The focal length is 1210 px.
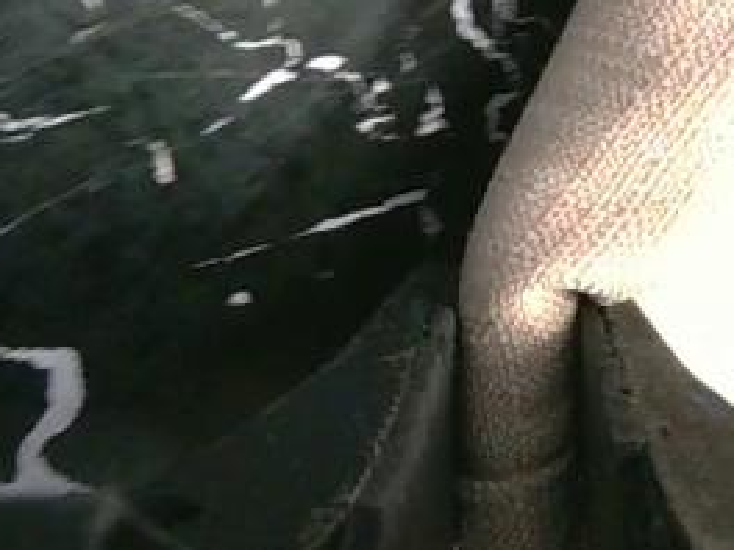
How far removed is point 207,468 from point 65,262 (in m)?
0.033

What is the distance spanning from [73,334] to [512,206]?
0.046 metres

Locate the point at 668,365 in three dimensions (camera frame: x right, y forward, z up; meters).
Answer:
(0.027, 0.105, -0.008)

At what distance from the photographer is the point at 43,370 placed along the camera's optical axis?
0.117 metres

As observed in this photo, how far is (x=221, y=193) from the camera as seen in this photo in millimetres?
121

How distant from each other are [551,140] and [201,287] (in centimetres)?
4.0

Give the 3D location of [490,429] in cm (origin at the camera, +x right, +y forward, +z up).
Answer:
(1.4, 13.2, -1.6)

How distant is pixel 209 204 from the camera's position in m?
0.121

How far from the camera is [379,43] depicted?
0.411ft

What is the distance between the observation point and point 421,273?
0.446ft

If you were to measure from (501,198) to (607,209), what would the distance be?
1.2 cm

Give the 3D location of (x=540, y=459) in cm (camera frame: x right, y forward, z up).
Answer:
(1.9, 13.3, -2.0)

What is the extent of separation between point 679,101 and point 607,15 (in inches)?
0.50

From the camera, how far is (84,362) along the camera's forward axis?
12.1 centimetres

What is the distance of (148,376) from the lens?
12.8 cm

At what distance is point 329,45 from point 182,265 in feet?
0.085

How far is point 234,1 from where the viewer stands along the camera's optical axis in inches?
4.31

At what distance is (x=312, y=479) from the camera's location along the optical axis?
0.272 feet
